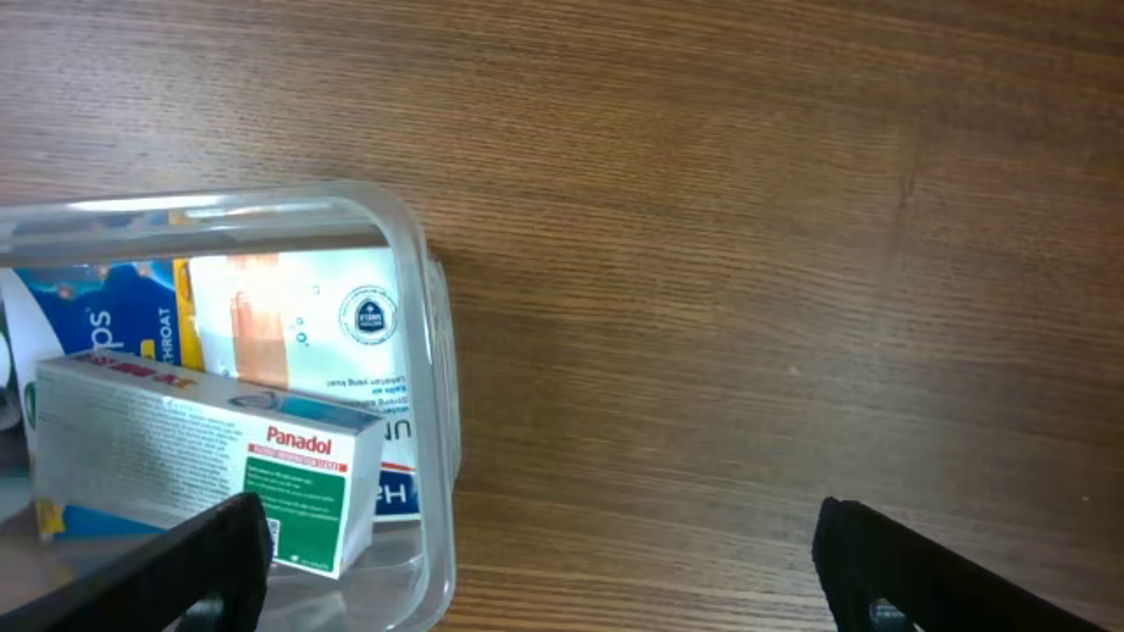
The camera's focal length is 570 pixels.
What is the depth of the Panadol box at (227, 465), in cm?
19.7
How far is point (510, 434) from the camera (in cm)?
25.9
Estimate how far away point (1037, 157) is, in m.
0.254
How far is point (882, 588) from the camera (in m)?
0.078
